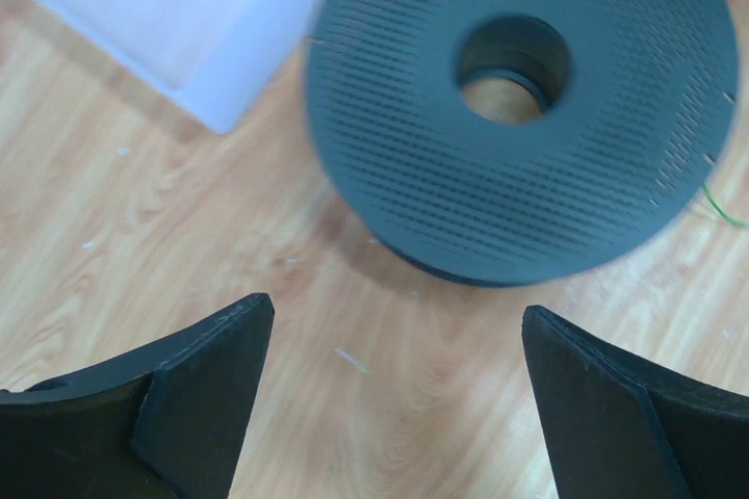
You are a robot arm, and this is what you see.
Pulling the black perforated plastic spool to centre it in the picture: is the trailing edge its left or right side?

right

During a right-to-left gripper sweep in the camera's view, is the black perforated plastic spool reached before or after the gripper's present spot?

before

